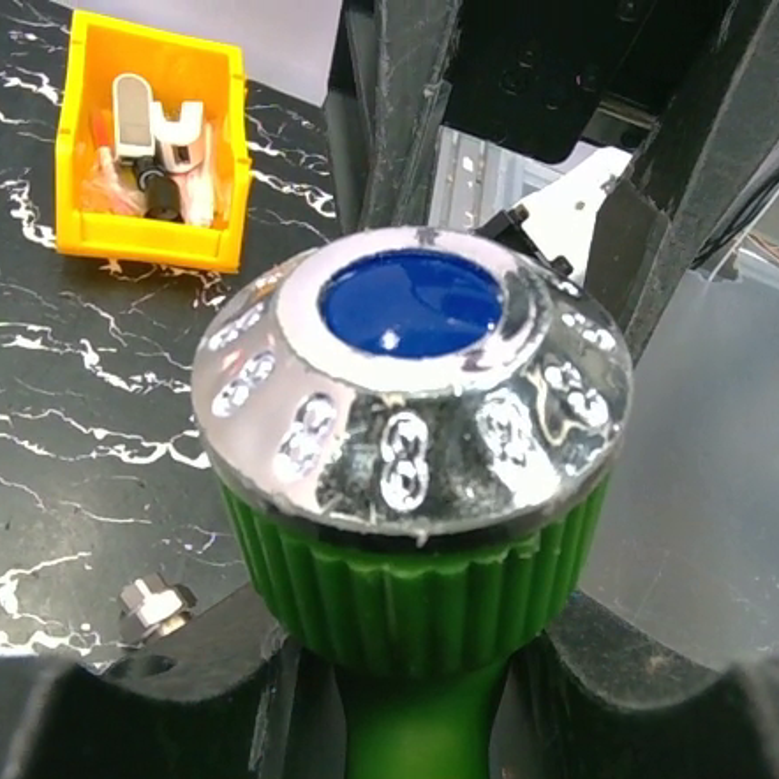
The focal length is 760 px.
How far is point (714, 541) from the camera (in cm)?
63.6
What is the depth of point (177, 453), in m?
0.495
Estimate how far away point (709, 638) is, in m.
0.586
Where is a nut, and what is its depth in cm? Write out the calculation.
Position in the image: (157, 603)
Opposite edges: (120, 617), (190, 593)
Apparent span = √((190 − 120)² + (617 − 593)²) = 74 px
True span ≈ 4.1 cm
Distance from the camera = focal length × true span ÷ apparent span = 760 × 4.1 ÷ 74 = 42.1 cm
